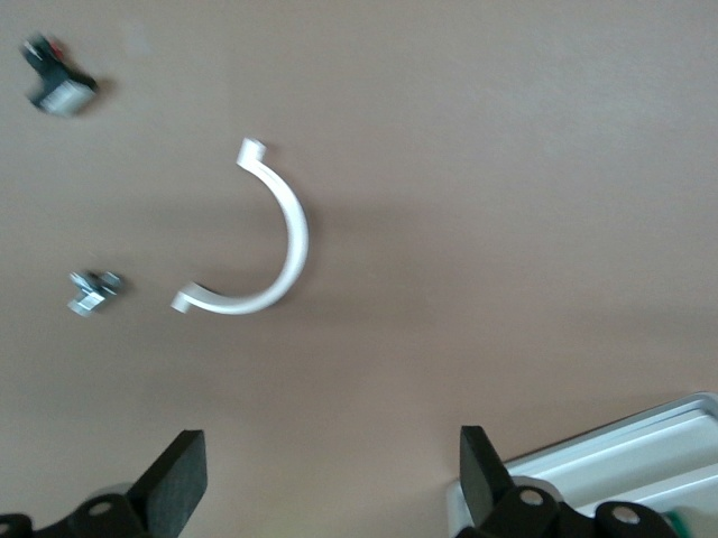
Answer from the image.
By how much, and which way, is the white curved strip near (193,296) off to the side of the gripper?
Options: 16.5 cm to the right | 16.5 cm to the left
16.5 cm to the left
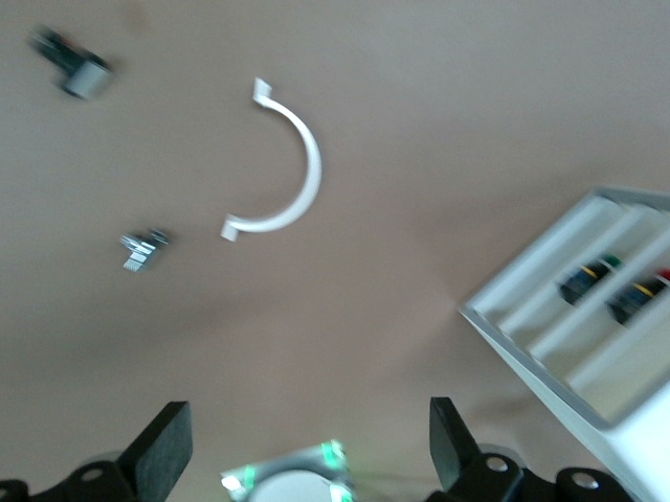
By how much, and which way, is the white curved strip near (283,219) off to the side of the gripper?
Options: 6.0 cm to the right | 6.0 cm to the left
6.0 cm to the left
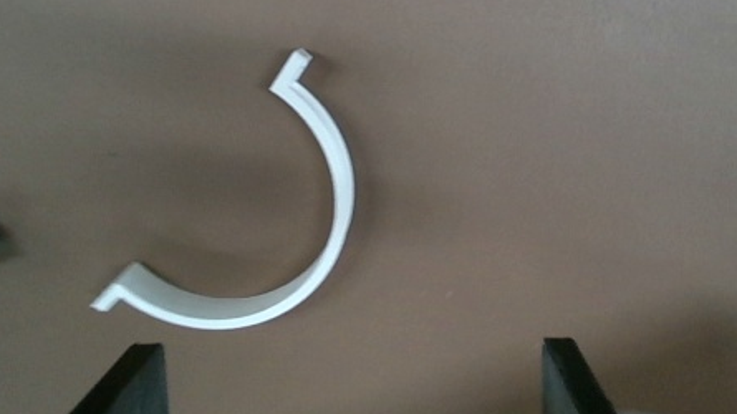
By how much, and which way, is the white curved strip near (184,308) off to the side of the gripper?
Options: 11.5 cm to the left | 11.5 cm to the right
11.5 cm to the left
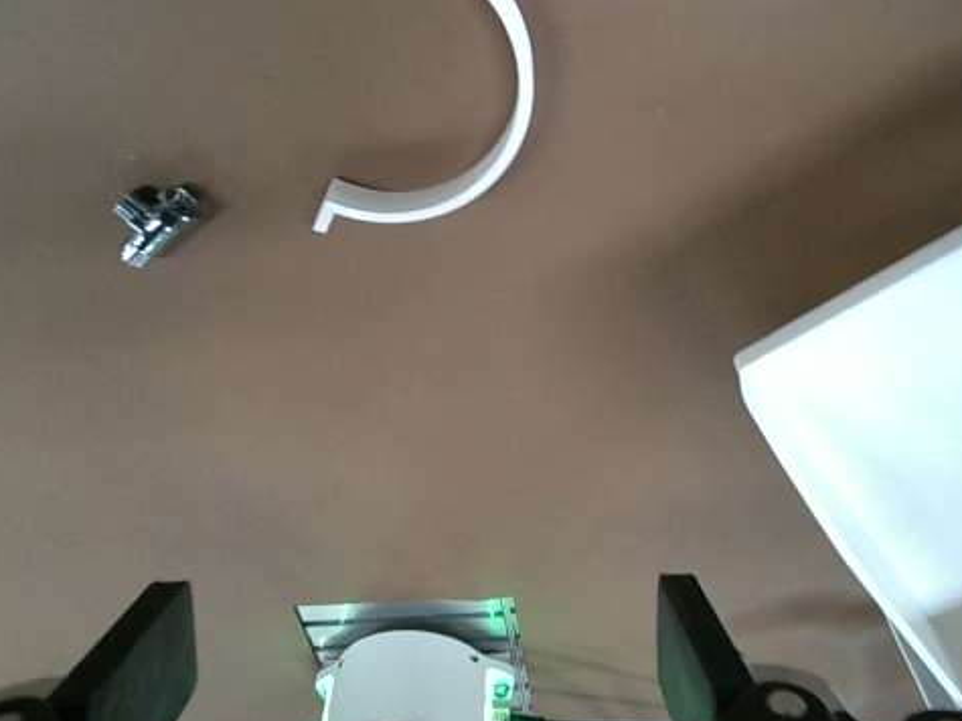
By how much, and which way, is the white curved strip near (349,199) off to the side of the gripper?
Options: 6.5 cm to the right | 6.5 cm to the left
6.5 cm to the left
